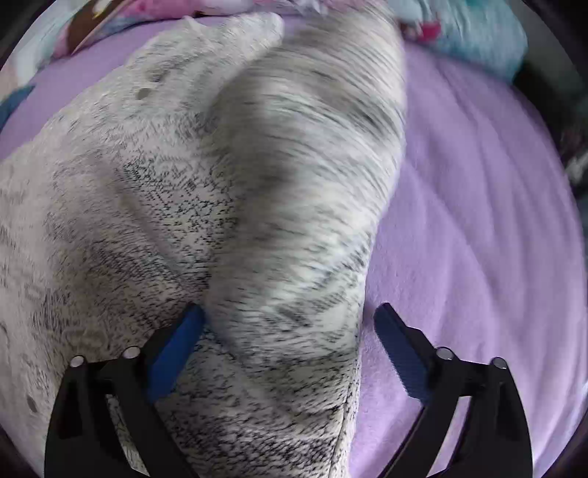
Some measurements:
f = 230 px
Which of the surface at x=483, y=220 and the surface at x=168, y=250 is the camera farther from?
The surface at x=483, y=220.

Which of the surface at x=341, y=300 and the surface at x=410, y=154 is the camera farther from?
The surface at x=410, y=154.

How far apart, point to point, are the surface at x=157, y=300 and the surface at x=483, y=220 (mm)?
257 mm.

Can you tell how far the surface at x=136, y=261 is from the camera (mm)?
109 mm.

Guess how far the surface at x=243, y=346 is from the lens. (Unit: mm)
95 mm.

